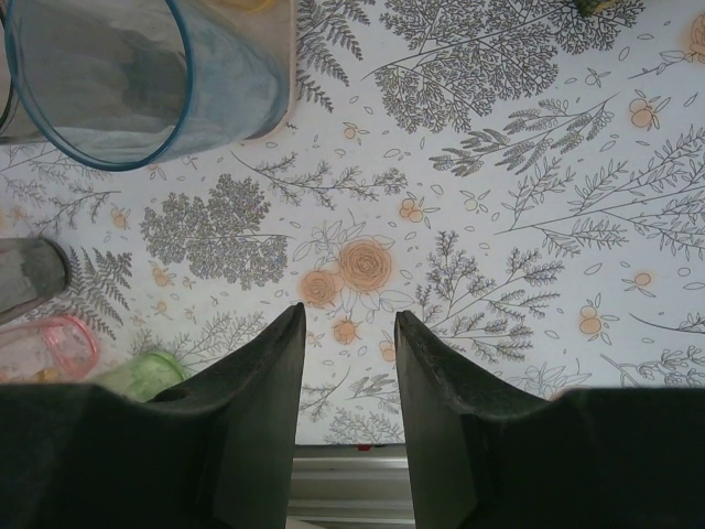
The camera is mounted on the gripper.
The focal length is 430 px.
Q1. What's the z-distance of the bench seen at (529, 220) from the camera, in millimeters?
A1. 279 mm

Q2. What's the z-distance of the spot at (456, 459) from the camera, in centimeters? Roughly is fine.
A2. 6 cm

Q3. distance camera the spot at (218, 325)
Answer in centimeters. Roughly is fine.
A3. 36 cm

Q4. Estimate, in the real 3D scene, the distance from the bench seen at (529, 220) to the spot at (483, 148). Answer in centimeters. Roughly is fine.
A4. 6 cm

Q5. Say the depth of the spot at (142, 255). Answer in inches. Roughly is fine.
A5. 14 in

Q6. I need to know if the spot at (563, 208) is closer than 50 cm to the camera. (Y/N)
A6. Y

